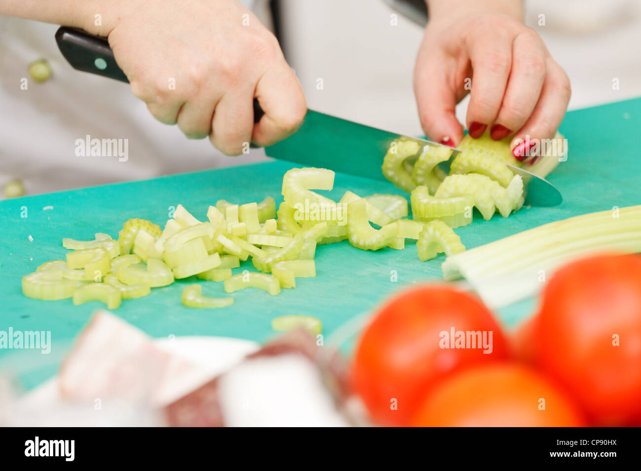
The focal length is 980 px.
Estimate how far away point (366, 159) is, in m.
0.64
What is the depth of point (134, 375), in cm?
38.3
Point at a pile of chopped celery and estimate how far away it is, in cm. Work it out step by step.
Position in the image: (234, 245)
Opposite edges: (22, 280), (442, 222)
Span in the image = √((442 − 22)² + (280 − 222)²) = 424 px
True span ≈ 23.1 cm
Distance from the camera = focal length × true span ÷ span in the image = 980 × 23.1 ÷ 424 = 53.4 cm
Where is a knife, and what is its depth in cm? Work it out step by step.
Position in the image: (309, 138)
Opposite edges: (59, 45), (559, 203)
Span in the image = √((559 − 59)² + (203 − 45)²) = 524 px
True span ≈ 33.0 cm
Distance from the camera = focal length × true span ÷ span in the image = 980 × 33.0 ÷ 524 = 61.7 cm
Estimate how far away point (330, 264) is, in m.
0.53
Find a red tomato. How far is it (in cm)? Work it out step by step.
Position in the image: (497, 400)
Opposite edges: (425, 400), (577, 408)
Span in the image = √((577 − 425)² + (408 − 400)²) = 152 px
True span ≈ 5.2 cm
Distance from the camera = focal length × true span ÷ span in the image = 980 × 5.2 ÷ 152 = 33.5 cm
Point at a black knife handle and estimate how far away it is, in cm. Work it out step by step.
Position in the image: (102, 57)
Opposite edges: (55, 40), (262, 117)
Span in the image = √((262 − 55)² + (117 − 40)²) = 221 px
True span ≈ 13.2 cm
Distance from the camera = focal length × true span ÷ span in the image = 980 × 13.2 ÷ 221 = 58.5 cm
